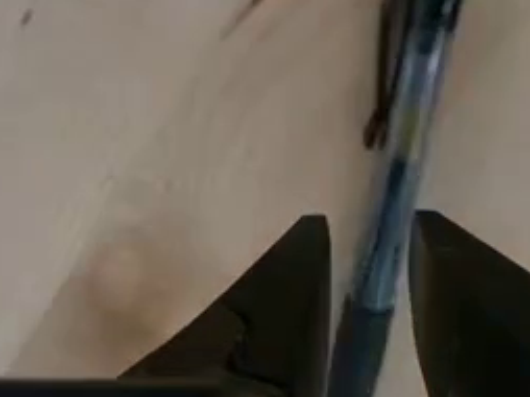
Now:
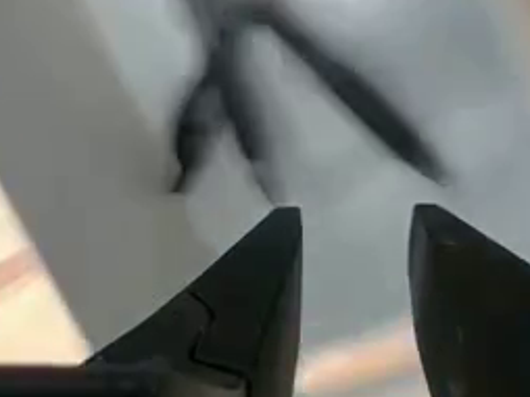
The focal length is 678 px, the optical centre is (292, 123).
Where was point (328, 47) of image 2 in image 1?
out of view
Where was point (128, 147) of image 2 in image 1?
out of view
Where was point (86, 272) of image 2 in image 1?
out of view
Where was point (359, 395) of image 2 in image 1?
out of view
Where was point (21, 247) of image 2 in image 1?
out of view
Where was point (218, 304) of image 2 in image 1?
on the gripper
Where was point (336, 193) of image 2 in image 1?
out of view
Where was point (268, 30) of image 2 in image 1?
out of view
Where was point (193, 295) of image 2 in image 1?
on the gripper
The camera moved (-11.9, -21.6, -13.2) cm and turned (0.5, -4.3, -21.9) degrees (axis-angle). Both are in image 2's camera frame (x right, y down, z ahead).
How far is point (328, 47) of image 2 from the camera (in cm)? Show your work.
In image 1: out of view, so can't triangulate
Estimated depth ≈ 22.8 cm
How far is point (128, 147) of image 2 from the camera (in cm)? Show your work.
In image 1: out of view, so can't triangulate
Estimated depth ≈ 24.2 cm
